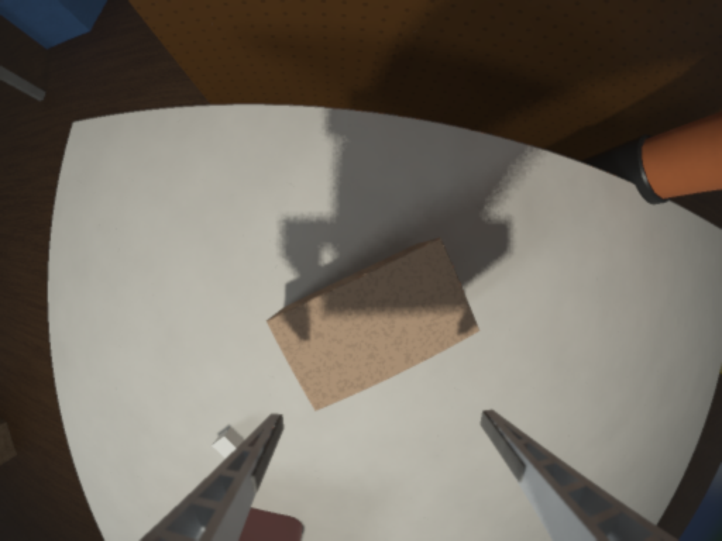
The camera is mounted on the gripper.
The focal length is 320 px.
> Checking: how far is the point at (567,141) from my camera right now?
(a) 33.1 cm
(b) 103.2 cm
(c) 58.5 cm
(c)
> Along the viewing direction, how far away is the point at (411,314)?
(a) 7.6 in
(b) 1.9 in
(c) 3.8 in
(a)
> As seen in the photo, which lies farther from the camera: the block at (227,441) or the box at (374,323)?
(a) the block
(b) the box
(a)
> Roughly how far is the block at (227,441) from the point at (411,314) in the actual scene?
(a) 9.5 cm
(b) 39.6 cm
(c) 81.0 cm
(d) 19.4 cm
(d)
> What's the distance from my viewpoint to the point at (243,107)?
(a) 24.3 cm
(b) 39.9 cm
(a)
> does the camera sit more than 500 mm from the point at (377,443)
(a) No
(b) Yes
(a)
